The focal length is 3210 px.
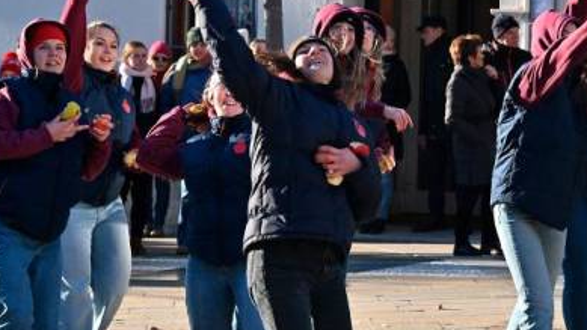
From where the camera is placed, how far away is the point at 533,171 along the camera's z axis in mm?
13724

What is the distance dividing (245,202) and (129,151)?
6.11ft

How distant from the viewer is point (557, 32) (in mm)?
13913

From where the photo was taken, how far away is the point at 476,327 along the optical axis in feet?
65.8

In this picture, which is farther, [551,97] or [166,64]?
[166,64]

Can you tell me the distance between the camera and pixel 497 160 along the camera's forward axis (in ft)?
46.5

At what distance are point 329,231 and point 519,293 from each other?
3.11 m

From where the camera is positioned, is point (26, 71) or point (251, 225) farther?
point (26, 71)

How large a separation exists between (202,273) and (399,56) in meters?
18.5

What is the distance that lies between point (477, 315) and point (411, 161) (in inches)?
476

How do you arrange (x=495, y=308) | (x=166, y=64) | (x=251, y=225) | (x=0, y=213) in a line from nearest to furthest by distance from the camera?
(x=251, y=225)
(x=0, y=213)
(x=495, y=308)
(x=166, y=64)

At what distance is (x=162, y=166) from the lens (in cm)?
1370

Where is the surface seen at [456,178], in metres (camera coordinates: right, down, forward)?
(1.39, 0.12, 27.37)

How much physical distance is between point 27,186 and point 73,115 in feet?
1.29

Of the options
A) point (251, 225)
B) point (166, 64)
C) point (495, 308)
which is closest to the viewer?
point (251, 225)

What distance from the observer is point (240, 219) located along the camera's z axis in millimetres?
13512

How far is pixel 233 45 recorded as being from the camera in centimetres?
1071

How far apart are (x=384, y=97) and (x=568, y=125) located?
1607cm

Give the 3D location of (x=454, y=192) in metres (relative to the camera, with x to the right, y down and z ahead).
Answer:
(1.52, 0.25, 30.16)

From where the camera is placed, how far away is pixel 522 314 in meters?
13.8

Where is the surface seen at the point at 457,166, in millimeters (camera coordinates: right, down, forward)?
(1399, 13, 27321)

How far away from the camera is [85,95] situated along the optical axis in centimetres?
1472

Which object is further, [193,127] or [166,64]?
[166,64]
